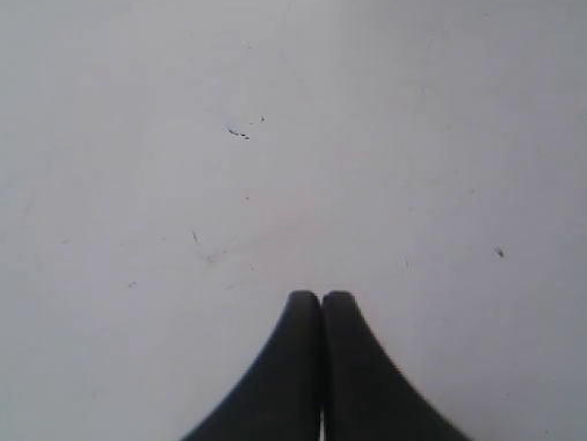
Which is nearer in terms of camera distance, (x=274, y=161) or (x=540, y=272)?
(x=540, y=272)

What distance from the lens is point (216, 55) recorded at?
1.186 feet

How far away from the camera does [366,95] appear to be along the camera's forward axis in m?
0.323

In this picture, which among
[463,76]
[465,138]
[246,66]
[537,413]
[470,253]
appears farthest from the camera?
[246,66]

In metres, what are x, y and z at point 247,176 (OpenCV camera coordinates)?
(-0.024, -0.022, 0.293)

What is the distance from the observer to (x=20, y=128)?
335 mm

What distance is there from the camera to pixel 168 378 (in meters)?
0.231

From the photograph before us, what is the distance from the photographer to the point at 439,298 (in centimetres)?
23.9

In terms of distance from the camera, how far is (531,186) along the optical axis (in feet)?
0.890

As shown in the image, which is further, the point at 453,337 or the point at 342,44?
the point at 342,44

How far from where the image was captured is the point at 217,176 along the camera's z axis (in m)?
0.295

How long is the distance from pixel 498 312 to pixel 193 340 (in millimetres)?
125

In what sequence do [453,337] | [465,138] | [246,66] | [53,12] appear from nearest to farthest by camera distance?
[453,337], [465,138], [246,66], [53,12]

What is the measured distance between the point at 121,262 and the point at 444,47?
0.742 feet

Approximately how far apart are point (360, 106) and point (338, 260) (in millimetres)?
105

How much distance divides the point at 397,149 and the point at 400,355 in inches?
4.49

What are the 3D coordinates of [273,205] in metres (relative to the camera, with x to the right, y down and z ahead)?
(-0.010, -0.007, 0.279)

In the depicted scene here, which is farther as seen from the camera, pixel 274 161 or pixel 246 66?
pixel 246 66

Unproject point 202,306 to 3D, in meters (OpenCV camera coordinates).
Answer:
(-0.039, 0.037, 0.249)

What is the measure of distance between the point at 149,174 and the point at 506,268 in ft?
0.597

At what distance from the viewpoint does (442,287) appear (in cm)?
24.3

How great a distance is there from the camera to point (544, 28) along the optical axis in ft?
1.129
